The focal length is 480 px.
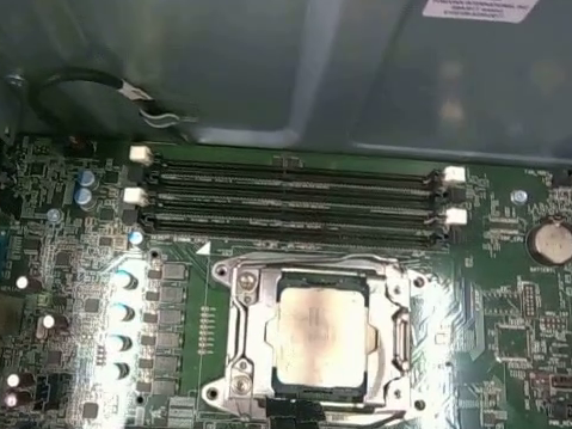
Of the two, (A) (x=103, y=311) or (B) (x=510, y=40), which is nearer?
(B) (x=510, y=40)

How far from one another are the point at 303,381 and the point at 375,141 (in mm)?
119

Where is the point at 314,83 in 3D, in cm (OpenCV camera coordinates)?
(1.1, -5.1, 18.8)

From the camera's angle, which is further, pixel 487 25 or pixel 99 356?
pixel 99 356

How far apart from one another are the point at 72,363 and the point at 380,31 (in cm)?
18.7

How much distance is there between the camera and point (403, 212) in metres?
0.236

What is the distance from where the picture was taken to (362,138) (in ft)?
0.761

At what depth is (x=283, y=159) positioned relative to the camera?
0.241 m

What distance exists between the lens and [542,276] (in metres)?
0.237

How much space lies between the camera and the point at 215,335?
21.6 centimetres

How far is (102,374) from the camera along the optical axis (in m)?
0.205

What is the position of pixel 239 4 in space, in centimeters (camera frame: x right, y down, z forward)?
(-1.5, -6.6, 15.1)

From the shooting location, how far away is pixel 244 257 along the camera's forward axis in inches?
8.87

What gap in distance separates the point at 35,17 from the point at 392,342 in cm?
19.1

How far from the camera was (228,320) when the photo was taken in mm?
218

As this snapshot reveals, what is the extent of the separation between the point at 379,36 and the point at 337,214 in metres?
0.094

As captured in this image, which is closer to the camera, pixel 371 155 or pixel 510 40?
pixel 510 40
